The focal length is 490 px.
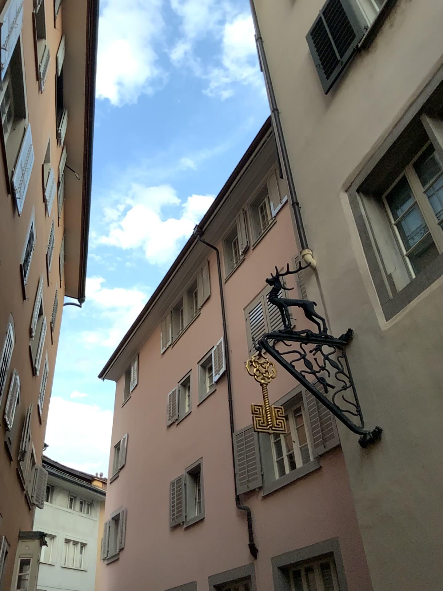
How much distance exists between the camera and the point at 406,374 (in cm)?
359

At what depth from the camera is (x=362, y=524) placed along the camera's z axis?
12.6 ft

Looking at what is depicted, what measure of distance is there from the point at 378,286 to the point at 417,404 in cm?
107

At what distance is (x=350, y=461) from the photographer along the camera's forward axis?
4.14 m

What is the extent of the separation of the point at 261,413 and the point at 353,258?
166cm

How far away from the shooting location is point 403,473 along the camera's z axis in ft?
11.4

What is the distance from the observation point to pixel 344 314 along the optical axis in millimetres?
4539

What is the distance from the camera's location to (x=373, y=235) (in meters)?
4.34

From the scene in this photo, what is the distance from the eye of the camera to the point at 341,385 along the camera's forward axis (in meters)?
4.34

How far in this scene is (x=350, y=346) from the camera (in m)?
4.30

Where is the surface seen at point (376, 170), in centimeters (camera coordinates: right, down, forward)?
(138, -111, 445)

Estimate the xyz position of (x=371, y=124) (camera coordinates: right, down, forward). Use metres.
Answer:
(1.37, -1.56, 4.56)

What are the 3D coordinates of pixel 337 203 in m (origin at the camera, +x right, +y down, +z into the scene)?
(1.13, -0.90, 4.91)

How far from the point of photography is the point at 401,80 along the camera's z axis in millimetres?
4191
